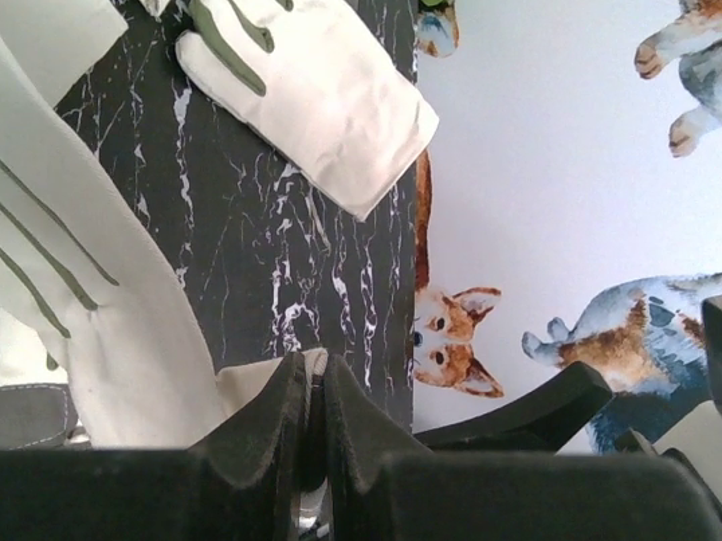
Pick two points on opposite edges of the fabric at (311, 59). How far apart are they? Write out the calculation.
Physical size ≈ 13.2 cm
Edges: (254, 129), (353, 11)
Apparent size = √((353 - 254)² + (129 - 11)²) = 154 px
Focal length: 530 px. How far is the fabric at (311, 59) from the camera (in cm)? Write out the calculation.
Distance = focal length · physical size / apparent size = 530 · 13.2 / 154 = 45.4 cm
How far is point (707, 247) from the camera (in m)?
0.560
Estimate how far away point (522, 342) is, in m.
0.673
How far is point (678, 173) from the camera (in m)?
0.575
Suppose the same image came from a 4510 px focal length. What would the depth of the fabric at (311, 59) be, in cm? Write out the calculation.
Distance = focal length · physical size / apparent size = 4510 · 13.2 / 154 = 386.6 cm
